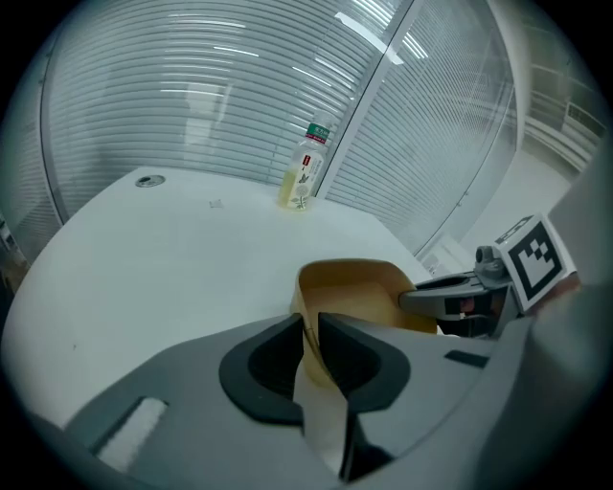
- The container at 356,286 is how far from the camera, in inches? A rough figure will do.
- About 7 inches.
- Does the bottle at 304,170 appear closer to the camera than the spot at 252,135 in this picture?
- Yes.
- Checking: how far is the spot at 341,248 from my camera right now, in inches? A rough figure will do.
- About 11 inches.
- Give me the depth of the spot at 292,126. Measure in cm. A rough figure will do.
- About 31 centimeters.
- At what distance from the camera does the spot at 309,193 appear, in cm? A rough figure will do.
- About 29 centimeters.
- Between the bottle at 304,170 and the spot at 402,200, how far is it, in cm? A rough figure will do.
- About 57 centimeters.
